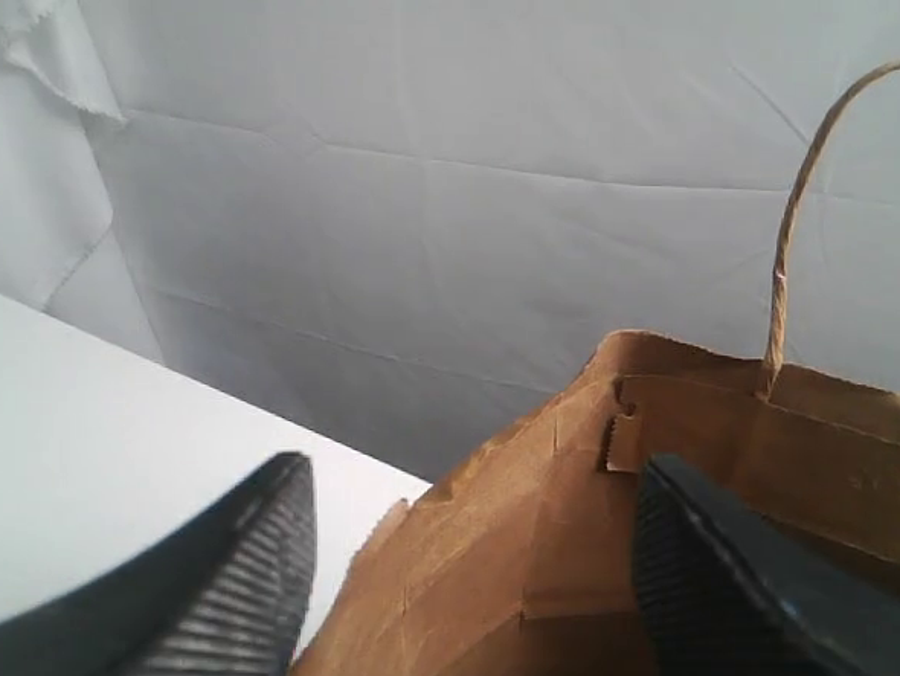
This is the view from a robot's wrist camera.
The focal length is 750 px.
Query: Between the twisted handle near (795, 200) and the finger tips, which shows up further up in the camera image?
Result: the twisted handle near (795, 200)
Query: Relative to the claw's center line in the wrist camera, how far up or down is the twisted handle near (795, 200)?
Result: 3.2 centimetres up
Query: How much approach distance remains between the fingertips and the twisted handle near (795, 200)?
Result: 12.6 centimetres
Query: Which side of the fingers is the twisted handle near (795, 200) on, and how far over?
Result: 9.9 centimetres to the right
